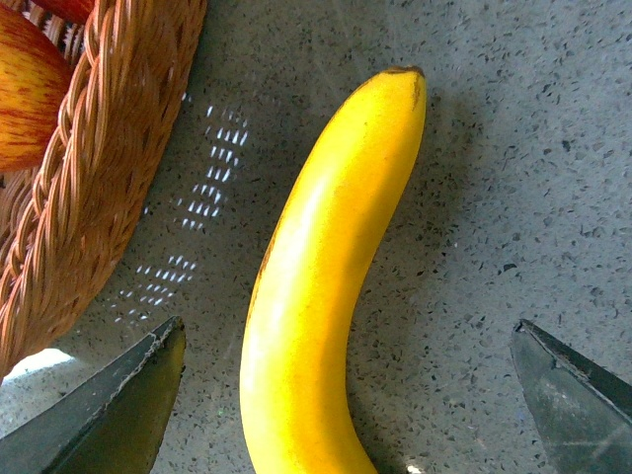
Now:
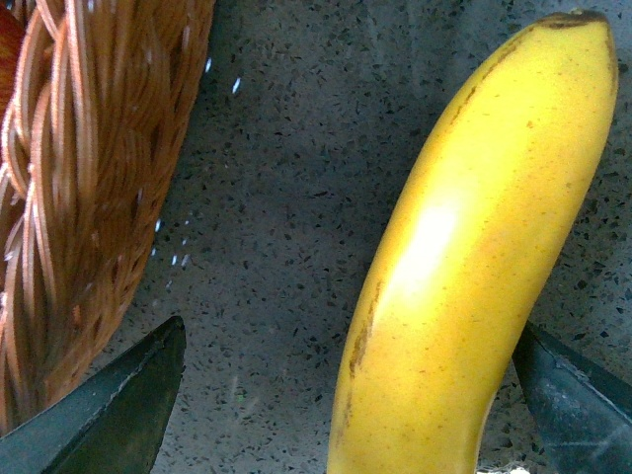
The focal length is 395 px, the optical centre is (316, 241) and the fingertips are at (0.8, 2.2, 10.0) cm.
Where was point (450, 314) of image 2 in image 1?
[315, 240]
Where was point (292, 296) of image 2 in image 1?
[234, 252]
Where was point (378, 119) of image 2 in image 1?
[294, 130]
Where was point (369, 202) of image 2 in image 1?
[287, 185]
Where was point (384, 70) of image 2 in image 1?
[299, 99]
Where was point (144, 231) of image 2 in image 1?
[134, 204]
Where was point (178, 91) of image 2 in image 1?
[164, 107]
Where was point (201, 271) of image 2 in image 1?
[173, 236]
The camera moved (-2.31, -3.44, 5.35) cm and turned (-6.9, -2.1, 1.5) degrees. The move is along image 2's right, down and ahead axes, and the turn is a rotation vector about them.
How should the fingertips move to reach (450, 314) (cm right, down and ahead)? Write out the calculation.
Match in image 1: (315, 240)
Lens distortion: small
With the camera's turn undone = (315, 240) rotated by (6.9, 2.1, -1.5) degrees = (329, 192)
Parallax in y = 192 - 314 = -122 px
Pixels from centre = 192 - 241 = -49 px
Depth = (focal length * move down - pixels from centre * move ahead) / parallax = (395 * (-3.44) - (-49) * 5.35) / (-122) = (-1358.8 - (-262.15)) / (-122) = -1096.65 / (-122) = 9.0 cm
Right of the camera = (x - centre x) * depth / focal length = (450 - 316) * 9.0 / 395 = 3.1 cm
Down from the camera = (y - centre y) * depth / focal length = (314 - 241) * 9.0 / 395 = 1.7 cm
Offset = (right, down, depth) - fingertips = (3.1, 1.7, 9.0) - (0.8, 2.2, 10.0) = (2.3, -0.5, -1.0) cm
Is that point where the fingertips would close? maybe
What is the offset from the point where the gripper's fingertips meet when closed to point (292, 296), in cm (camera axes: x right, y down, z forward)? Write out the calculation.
Match in image 1: (234, 252)
Lens distortion: small
With the camera's turn undone = (234, 252) rotated by (6.9, 2.1, -1.5) degrees = (248, 206)
Parallax in y = 206 - 296 = -90 px
Pixels from centre = 206 - 241 = -35 px
Depth = (focal length * move down - pixels from centre * move ahead) / parallax = (395 * (-3.44) - (-35) * 5.35) / (-90) = (-1358.8 - (-187.25)) / (-90) = -1171.55 / (-90) = 13.0 cm
Right of the camera = (x - centre x) * depth / focal length = (292 - 316) * 13.0 / 395 = -0.8 cm
Down from the camera = (y - centre y) * depth / focal length = (296 - 241) * 13.0 / 395 = 1.8 cm
Offset = (right, down, depth) - fingertips = (-0.8, 1.8, 13.0) - (0.8, 2.2, 10.0) = (-1.6, -0.4, 3.0) cm
Is that point where the fingertips would close? no
